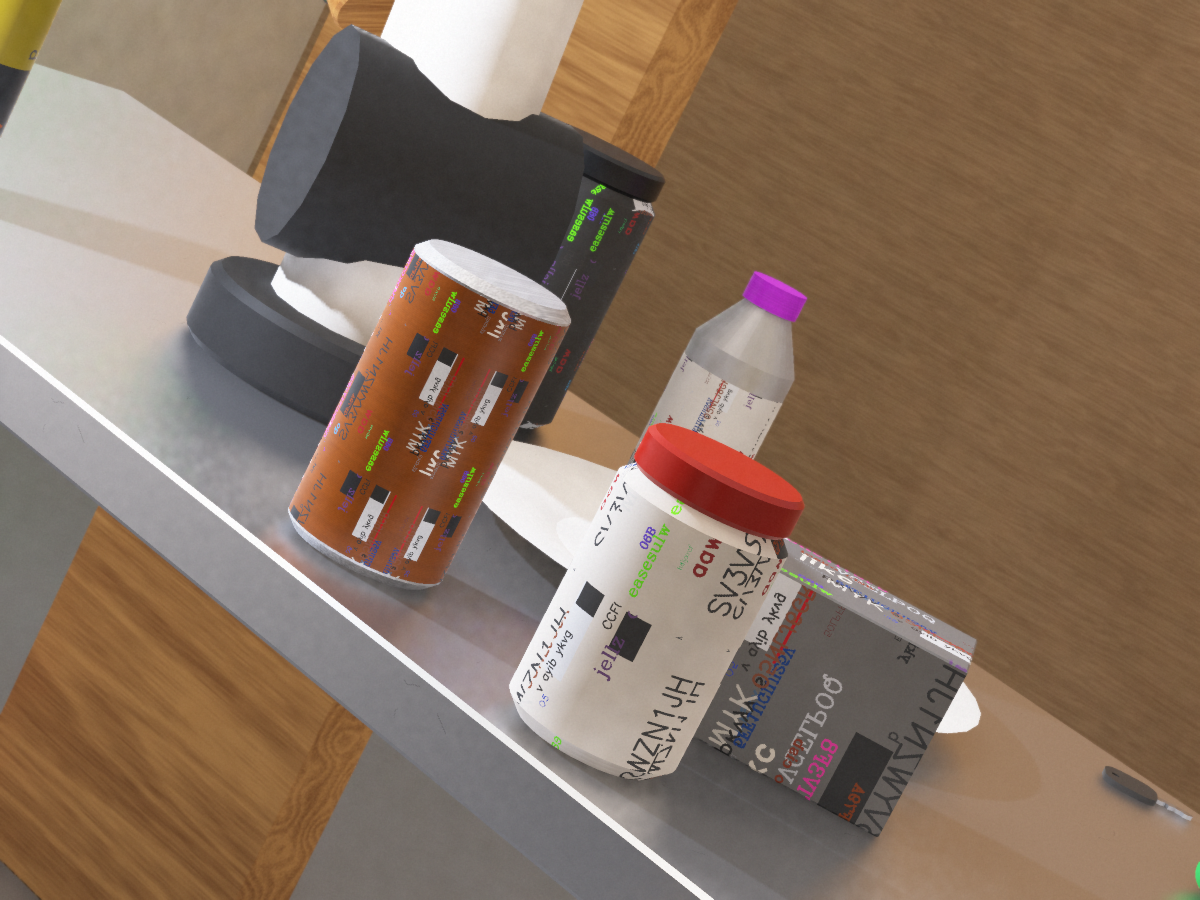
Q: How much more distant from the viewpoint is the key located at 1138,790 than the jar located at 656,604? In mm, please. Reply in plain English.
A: The front-to-back separation from the jar located at 656,604 back to the key located at 1138,790 is 371 mm.
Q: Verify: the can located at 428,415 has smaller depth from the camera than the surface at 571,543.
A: yes
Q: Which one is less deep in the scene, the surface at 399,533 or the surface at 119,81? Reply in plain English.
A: The nearer to the camera, of the surface at 399,533 and the surface at 119,81, is the surface at 399,533.
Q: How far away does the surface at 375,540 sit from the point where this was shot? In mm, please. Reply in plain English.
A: Measured from the camera, the surface at 375,540 is 1038 mm away.
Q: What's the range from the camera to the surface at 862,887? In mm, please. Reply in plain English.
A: The estimated depth of the surface at 862,887 from the camera is 977 mm.
